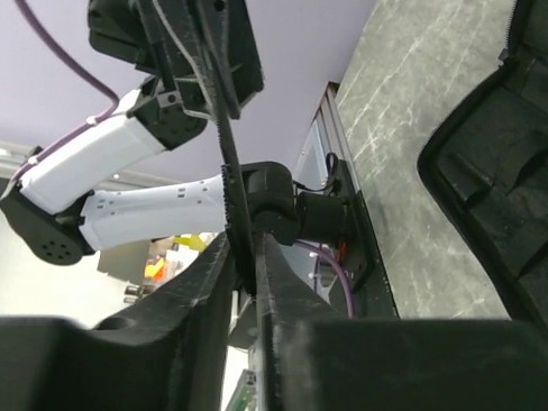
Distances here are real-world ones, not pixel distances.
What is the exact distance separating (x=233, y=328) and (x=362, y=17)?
64.5 centimetres

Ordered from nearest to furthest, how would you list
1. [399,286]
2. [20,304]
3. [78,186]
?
[399,286], [78,186], [20,304]

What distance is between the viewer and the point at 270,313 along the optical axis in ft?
0.255

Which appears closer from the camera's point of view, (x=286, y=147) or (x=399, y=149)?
(x=399, y=149)

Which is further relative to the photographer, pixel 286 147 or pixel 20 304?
pixel 20 304

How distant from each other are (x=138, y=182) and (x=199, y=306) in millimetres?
814

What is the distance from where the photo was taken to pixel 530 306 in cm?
24.3

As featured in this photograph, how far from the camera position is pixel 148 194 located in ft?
1.732

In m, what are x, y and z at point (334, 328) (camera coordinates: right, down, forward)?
(0.005, 0.009, 0.034)

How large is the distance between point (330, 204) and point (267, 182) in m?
0.088

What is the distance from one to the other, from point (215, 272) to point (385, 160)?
0.435 meters

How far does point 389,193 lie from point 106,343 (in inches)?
18.39

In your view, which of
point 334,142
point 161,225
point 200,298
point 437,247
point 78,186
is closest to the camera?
point 200,298

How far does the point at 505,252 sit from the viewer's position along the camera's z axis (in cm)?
26.5

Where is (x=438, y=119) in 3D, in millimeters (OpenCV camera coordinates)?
(155, -81, 416)

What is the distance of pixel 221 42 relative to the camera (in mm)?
261

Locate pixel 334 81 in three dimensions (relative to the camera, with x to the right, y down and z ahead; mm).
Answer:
(104, -216, 762)

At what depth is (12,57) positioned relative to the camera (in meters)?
0.680

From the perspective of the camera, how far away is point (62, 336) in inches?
1.40

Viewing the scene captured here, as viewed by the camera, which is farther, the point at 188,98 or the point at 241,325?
the point at 241,325

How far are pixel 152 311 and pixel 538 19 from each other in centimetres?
32.9

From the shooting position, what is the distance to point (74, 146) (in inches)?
17.75

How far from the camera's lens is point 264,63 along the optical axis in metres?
0.734
